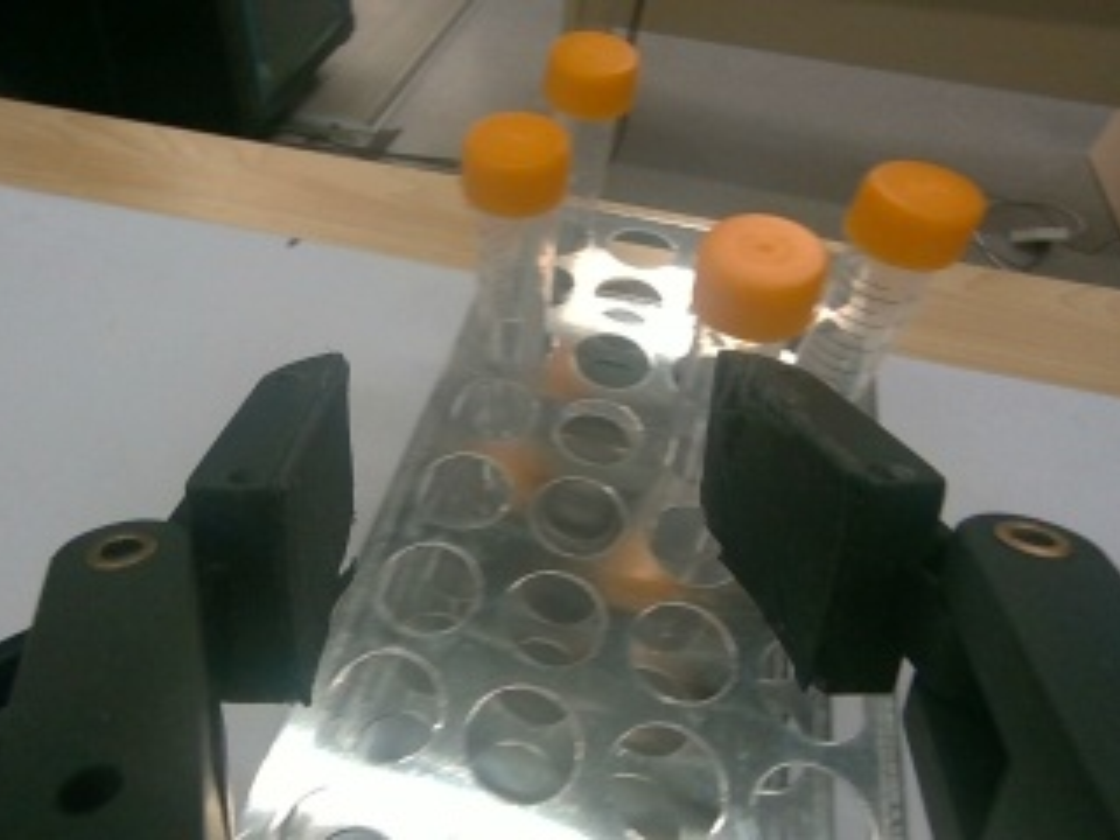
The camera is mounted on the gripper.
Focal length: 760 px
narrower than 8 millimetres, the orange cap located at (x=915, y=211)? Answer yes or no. No.
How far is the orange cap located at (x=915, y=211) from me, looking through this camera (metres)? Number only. 0.133
